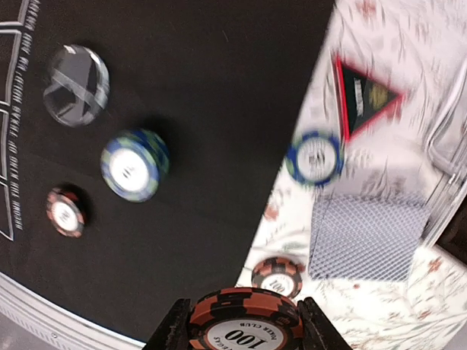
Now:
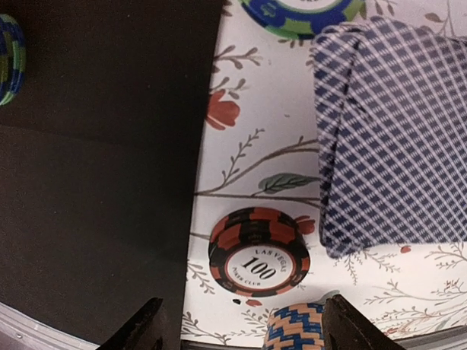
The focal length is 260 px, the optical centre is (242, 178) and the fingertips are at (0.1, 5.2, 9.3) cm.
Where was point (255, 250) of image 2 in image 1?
[277, 276]
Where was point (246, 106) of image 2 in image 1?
[282, 212]
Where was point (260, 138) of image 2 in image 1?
[285, 226]
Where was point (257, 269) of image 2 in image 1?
[276, 287]
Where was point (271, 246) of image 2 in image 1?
[284, 275]
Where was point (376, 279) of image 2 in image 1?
[339, 303]
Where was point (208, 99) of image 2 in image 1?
[265, 206]
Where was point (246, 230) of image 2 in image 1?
[274, 267]
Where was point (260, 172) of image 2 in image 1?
[283, 241]
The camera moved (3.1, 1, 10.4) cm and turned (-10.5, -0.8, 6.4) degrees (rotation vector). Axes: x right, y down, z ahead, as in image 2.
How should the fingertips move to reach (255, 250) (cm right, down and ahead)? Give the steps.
Same point in image 1: (277, 276)
Lens distortion: too large to triangulate
Estimated depth ~ 9.1 cm
Right of the camera = (x - centre x) * depth / focal length = (255 - 242) * 9.1 / 260 = 0.5 cm
Down from the camera = (y - centre y) * depth / focal length = (250 - 178) * 9.1 / 260 = 2.5 cm
From the fingertips = (right, down, depth) - fingertips = (0.5, 2.5, 9.1) - (0.1, 5.2, 9.3) = (0.4, -2.7, -0.2) cm
Between the fingers? no
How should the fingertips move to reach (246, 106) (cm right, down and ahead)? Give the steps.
Same point in image 1: (282, 212)
Lens distortion: too large to triangulate
Estimated depth ~ 8.0 cm
Right of the camera = (x - centre x) * depth / focal length = (246 - 242) * 8.0 / 260 = 0.1 cm
Down from the camera = (y - centre y) * depth / focal length = (106 - 178) * 8.0 / 260 = -2.2 cm
From the fingertips = (right, down, depth) - fingertips = (0.1, -2.2, 8.0) - (0.1, 5.2, 9.3) = (0.0, -7.4, -1.3) cm
Between the fingers? no
